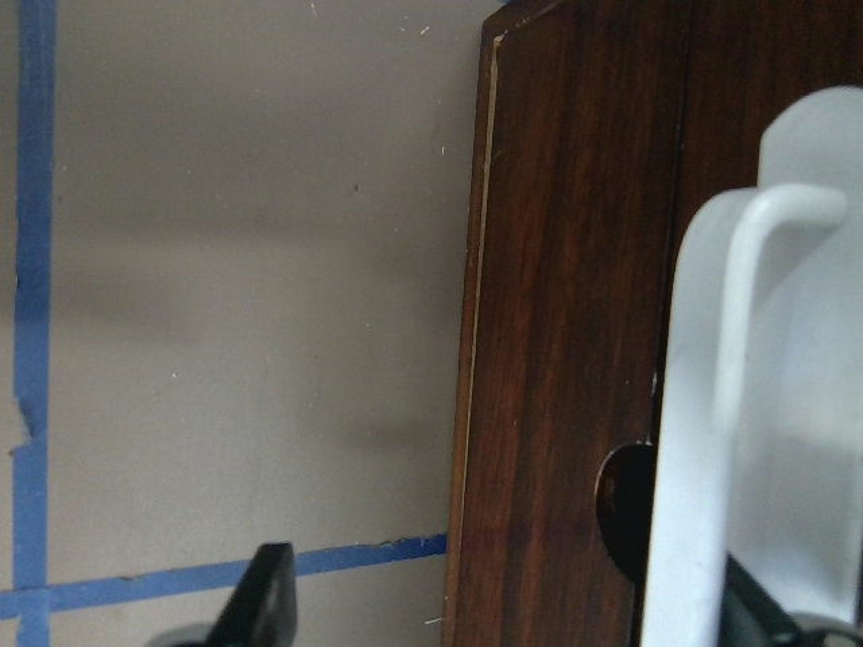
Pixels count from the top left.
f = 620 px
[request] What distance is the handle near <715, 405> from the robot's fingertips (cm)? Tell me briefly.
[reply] Close to 7.4 centimeters.
